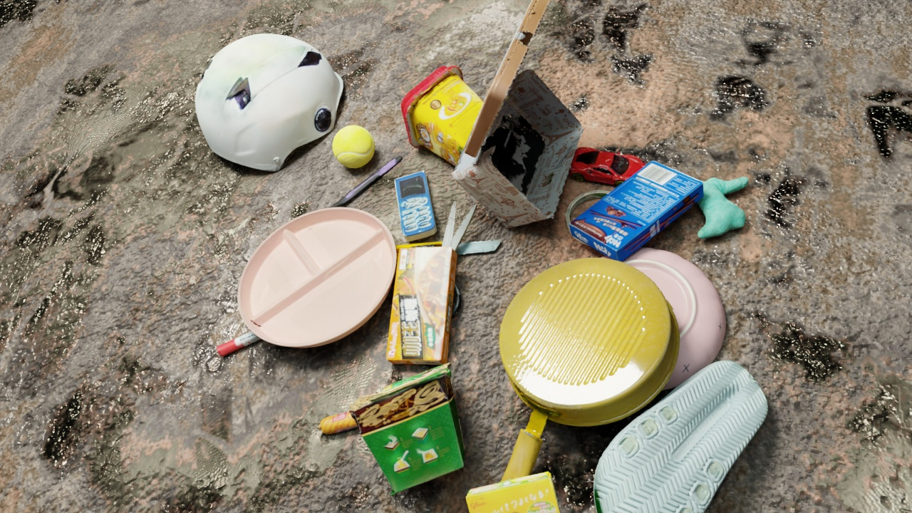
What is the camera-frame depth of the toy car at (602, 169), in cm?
91.4
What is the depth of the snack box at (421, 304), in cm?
84.1
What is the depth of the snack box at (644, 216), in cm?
83.8
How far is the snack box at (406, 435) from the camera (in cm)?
72.0
